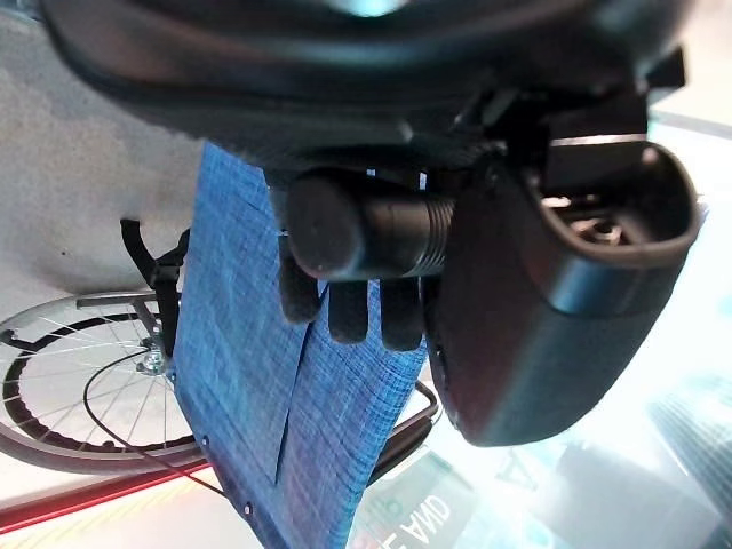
Q1. Give me the depth of point (110, 324). Give it in millimetres.
A1. 726

Q2. Find the distance between point (495, 68) and the camera. Give it in millimetres.
A2. 44

Q3. Report the point-to-point distance between point (221, 454) and point (197, 219). Give it in millimetres.
A3. 313

Q4. Tell me how far into the scene point (221, 454) sits, measured from the camera. Give it in millimetres.
A4. 449

